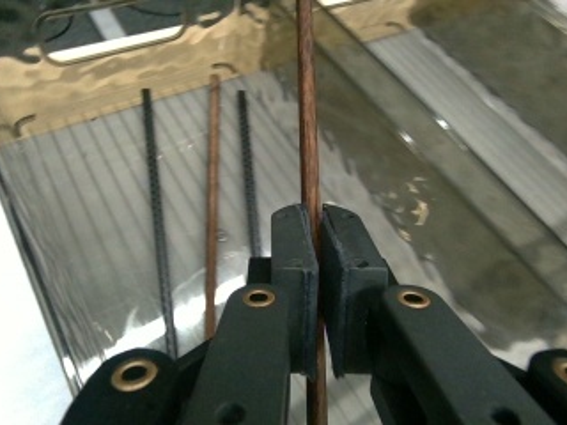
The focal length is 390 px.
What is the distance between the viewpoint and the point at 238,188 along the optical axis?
23.1cm

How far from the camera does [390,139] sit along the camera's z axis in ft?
0.608

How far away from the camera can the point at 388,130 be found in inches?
7.16

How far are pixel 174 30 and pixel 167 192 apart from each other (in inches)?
4.13

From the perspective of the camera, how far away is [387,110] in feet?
0.654

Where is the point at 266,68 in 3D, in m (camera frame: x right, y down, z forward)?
(-0.011, -0.097, 0.258)

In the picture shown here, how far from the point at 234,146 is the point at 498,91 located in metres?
0.221

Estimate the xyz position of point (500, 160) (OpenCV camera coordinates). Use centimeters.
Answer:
(16.0, -3.9, 28.4)

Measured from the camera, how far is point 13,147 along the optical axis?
216 mm

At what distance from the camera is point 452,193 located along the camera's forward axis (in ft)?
0.610

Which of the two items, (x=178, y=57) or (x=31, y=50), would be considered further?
(x=178, y=57)

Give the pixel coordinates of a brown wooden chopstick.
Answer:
(307, 115)

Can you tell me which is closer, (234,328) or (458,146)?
(234,328)

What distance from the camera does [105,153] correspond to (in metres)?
0.229

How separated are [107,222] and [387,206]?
0.504 ft

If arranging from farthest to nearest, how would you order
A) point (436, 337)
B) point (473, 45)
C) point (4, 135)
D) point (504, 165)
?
point (473, 45) > point (504, 165) > point (4, 135) > point (436, 337)

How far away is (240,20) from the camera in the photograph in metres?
0.252

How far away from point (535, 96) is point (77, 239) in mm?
326
